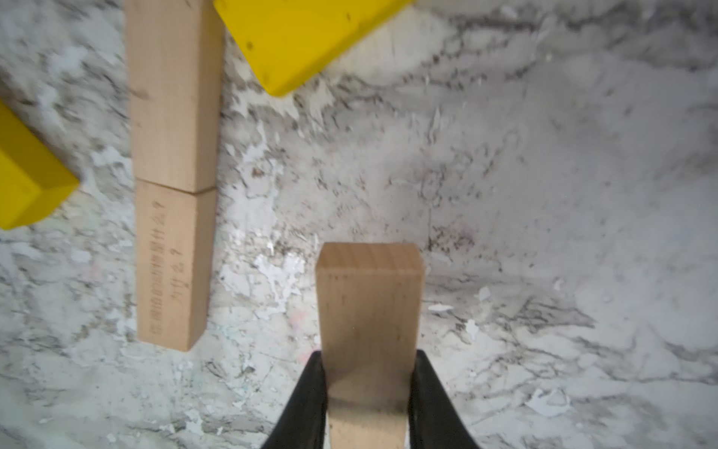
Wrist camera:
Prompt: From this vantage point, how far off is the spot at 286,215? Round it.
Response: approx. 5 in

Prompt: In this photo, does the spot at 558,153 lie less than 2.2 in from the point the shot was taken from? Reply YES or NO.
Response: NO

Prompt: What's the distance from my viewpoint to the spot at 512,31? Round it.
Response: approx. 4 in

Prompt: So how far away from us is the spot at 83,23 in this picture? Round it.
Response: approx. 4 in

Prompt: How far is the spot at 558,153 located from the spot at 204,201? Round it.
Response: approx. 6 in

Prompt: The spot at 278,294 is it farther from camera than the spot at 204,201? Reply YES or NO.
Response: YES

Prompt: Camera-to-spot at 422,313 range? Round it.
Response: approx. 5 in

